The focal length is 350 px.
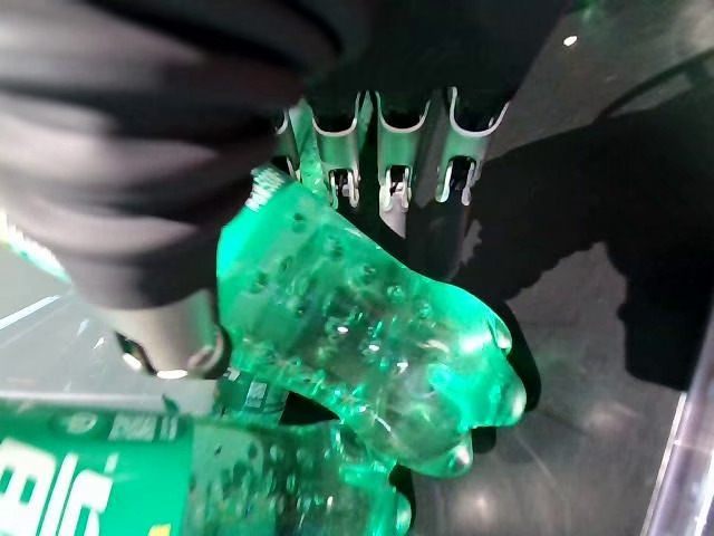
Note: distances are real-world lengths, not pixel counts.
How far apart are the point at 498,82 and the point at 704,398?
110 mm

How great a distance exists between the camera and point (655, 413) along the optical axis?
0.368ft

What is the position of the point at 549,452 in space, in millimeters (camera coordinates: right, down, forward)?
(79, 63, 134)

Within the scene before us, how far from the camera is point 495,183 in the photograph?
0.569 ft

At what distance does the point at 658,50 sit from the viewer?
133 mm

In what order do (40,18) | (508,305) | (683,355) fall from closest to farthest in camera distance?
(40,18), (683,355), (508,305)

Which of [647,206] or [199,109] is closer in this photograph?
[199,109]

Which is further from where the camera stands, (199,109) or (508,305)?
(508,305)

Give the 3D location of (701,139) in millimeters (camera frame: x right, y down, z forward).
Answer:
(123, -50, 118)

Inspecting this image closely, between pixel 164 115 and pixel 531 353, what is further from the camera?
pixel 531 353

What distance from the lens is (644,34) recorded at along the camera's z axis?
137mm

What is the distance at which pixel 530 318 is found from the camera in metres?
0.147

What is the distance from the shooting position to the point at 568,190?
14.7 cm

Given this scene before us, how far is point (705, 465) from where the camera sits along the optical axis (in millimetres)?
100

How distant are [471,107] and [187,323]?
93mm

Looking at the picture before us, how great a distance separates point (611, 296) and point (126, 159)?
5.98 inches

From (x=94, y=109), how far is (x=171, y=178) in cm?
1.1

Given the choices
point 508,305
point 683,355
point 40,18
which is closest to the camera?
point 40,18

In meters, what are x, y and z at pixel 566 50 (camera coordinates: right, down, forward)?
(0.103, -0.107, 0.161)

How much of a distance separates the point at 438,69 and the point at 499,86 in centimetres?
1.8

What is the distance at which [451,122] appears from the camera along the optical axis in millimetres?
110

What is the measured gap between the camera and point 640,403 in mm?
116
